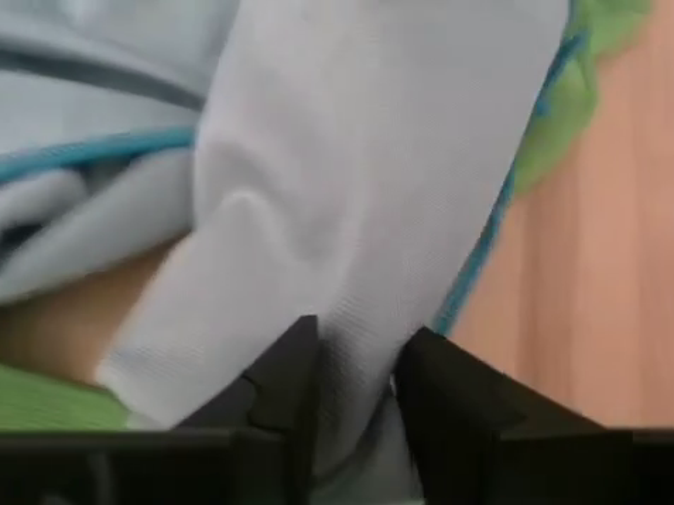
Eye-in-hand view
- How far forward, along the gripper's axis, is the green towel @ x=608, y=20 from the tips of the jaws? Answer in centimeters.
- 12 cm
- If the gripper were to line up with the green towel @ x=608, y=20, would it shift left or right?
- Right
